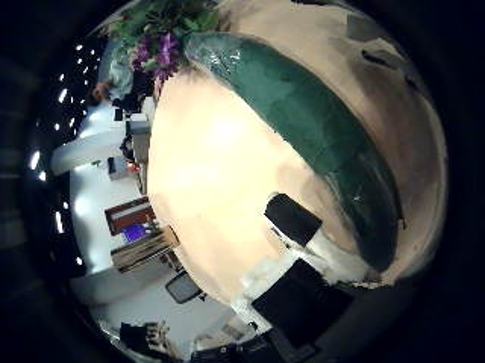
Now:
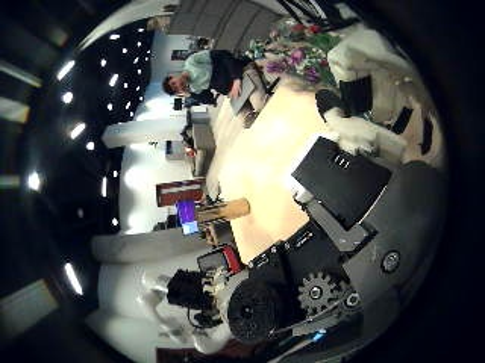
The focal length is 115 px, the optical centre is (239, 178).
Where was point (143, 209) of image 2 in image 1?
[100, 241]
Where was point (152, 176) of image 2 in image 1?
[101, 200]
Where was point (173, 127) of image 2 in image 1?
[113, 142]
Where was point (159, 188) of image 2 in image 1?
[109, 213]
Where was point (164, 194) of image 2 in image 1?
[115, 219]
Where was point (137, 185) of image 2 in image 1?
[88, 214]
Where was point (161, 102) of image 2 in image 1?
[102, 114]
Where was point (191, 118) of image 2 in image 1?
[130, 129]
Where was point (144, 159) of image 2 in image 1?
[90, 182]
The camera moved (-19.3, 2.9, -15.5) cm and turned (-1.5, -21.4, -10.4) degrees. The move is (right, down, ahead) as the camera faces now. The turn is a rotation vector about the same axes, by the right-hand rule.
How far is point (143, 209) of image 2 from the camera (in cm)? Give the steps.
In image 1: (100, 241)
Lens distortion: too large to triangulate
Depth: about 311.3 cm
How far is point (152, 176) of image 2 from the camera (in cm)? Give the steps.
In image 1: (101, 200)
Lens distortion: too large to triangulate
Depth: about 368.1 cm
